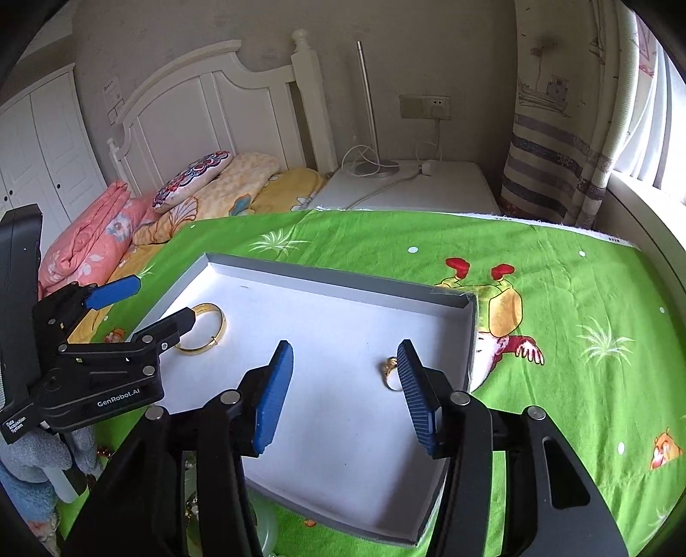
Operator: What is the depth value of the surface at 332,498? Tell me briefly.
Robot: From the lens, the surface at 332,498 is about 12.0cm away.
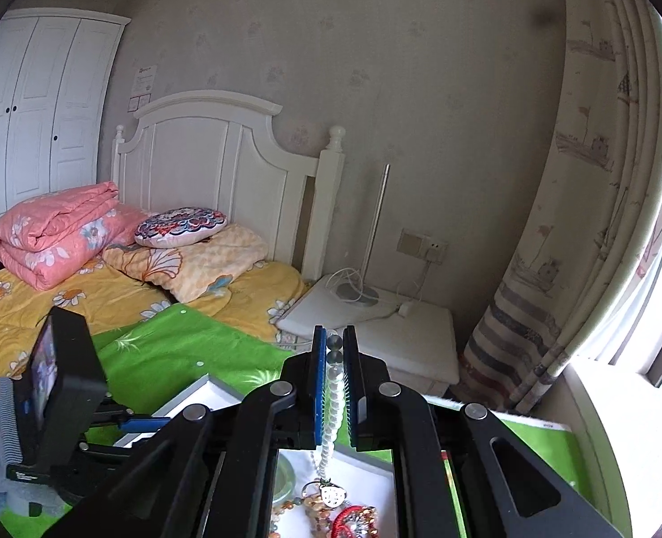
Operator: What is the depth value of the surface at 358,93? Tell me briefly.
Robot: From the lens, the surface at 358,93 is about 85.5cm away.
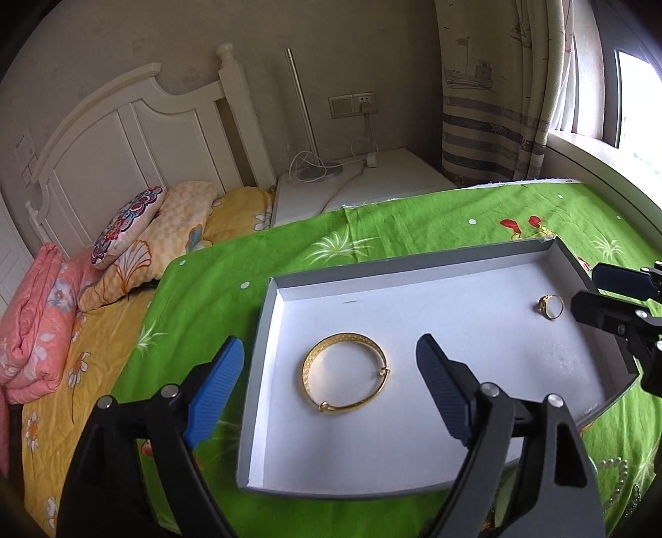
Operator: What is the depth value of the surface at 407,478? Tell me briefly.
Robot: From the lens, the surface at 407,478 is about 11.0cm away.
